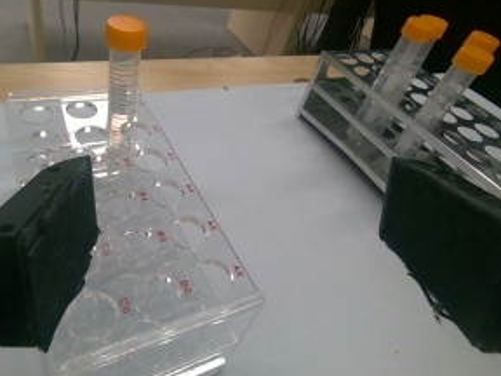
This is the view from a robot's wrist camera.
The estimated width of the orange cap at (127, 32) is 2.0 cm.
